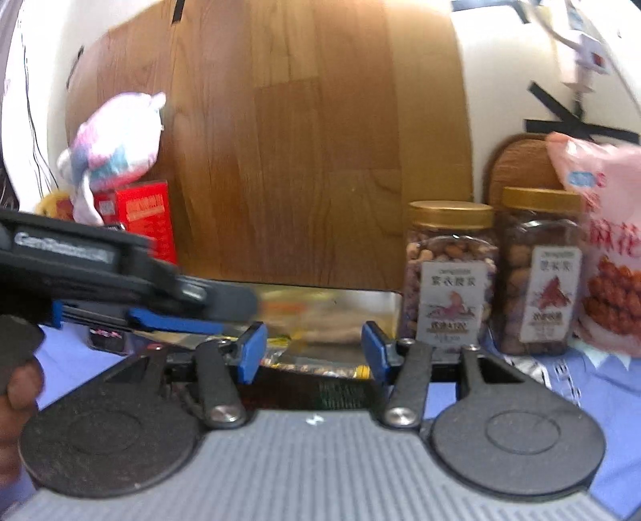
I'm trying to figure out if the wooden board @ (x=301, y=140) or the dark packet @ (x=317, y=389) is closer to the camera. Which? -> The dark packet.
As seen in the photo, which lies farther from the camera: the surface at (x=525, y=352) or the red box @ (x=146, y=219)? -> The red box @ (x=146, y=219).
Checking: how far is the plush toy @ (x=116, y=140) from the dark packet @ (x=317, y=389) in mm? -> Around 362mm.
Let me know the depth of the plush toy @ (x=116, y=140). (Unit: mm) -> Around 297mm.
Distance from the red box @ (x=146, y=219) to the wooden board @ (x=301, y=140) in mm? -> Around 231mm.
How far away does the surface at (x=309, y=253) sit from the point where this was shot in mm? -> Around 400mm.
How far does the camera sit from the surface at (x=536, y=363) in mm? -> Around 214mm.
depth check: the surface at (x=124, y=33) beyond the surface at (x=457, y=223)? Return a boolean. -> True
